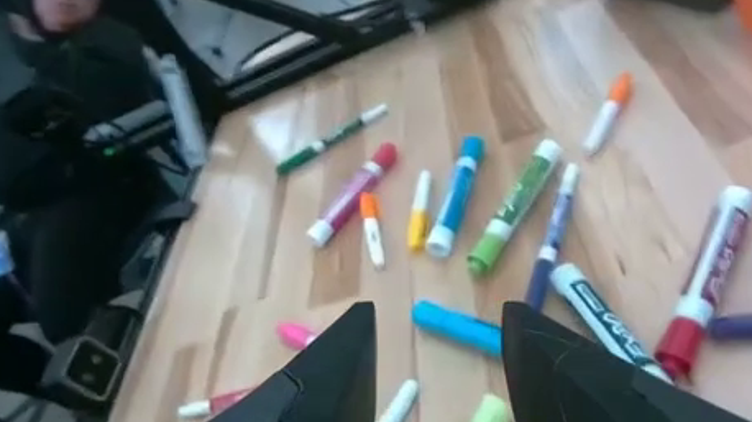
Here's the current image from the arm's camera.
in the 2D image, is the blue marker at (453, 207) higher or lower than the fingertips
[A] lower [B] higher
[B] higher
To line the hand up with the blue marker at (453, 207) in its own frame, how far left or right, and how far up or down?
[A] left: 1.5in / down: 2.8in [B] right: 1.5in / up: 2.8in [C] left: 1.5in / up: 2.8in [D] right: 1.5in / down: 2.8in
[D] right: 1.5in / down: 2.8in
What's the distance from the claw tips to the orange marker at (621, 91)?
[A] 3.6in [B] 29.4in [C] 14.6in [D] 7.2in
[C] 14.6in
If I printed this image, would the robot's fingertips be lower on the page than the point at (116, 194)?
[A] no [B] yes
[B] yes
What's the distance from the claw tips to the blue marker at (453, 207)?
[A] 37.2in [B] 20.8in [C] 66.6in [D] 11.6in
[D] 11.6in
